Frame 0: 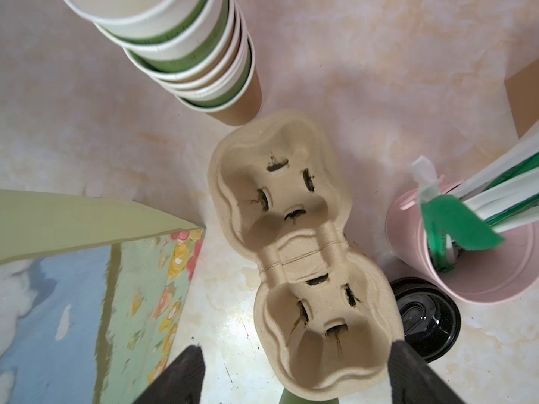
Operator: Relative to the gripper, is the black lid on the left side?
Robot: no
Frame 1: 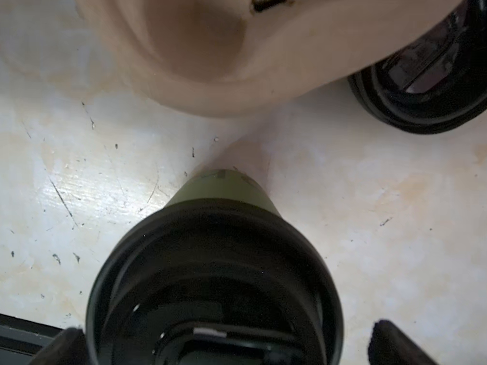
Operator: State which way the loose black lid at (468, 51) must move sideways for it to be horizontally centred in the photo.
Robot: left
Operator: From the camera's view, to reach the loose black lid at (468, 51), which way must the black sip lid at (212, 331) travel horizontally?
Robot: right
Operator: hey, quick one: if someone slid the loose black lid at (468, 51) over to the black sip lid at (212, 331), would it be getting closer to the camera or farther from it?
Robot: closer
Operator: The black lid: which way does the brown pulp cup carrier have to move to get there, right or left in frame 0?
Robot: right
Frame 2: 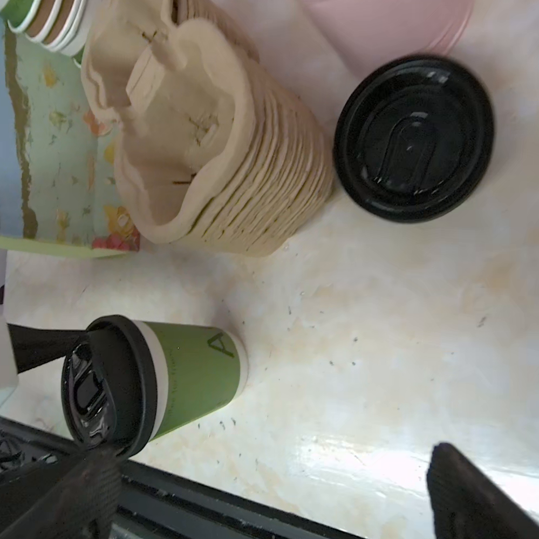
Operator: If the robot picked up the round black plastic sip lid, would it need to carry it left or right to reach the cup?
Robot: left
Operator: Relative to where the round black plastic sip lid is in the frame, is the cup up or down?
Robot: down
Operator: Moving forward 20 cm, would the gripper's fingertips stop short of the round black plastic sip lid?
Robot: no
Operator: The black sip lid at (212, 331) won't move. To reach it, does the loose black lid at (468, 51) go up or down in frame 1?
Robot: down
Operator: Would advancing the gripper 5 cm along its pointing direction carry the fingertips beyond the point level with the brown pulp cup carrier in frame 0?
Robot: no
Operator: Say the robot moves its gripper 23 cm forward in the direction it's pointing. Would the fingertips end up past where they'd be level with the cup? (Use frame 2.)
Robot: yes
